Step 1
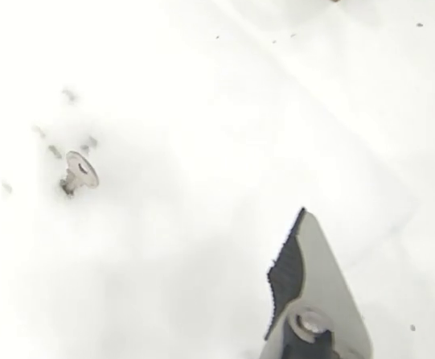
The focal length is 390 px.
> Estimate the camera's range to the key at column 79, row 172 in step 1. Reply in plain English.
The z-distance from the camera to the key at column 79, row 172 in step 1 is 18.4 cm.
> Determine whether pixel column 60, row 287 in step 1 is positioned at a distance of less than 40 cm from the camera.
yes
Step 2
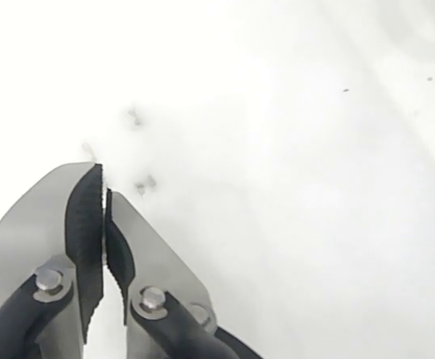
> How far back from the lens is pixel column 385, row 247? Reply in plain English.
Seen from the camera, pixel column 385, row 247 lies at a depth of 15.7 cm.
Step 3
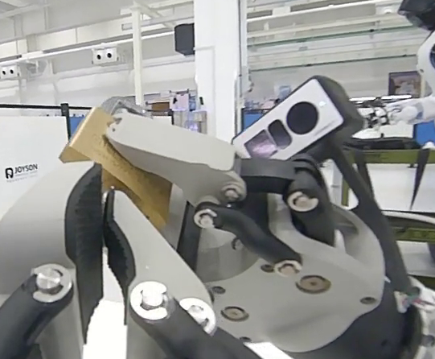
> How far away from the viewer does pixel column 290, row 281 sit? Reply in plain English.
From where the picture was taken, pixel column 290, row 281 is about 15.8 cm away.
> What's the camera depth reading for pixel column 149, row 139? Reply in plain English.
The camera is separated from pixel column 149, row 139 by 14.0 cm.
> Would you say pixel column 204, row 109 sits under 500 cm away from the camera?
no
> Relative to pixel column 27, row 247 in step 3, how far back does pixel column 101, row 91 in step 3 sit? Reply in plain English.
The depth offset of pixel column 101, row 91 in step 3 relative to pixel column 27, row 247 in step 3 is 714.9 cm.
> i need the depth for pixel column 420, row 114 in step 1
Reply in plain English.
The depth of pixel column 420, row 114 in step 1 is 19.4 cm.
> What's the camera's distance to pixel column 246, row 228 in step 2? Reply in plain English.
The camera depth at pixel column 246, row 228 in step 2 is 15.9 cm.
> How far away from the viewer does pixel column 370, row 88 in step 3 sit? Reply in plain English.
Pixel column 370, row 88 in step 3 sits 782.2 cm from the camera.
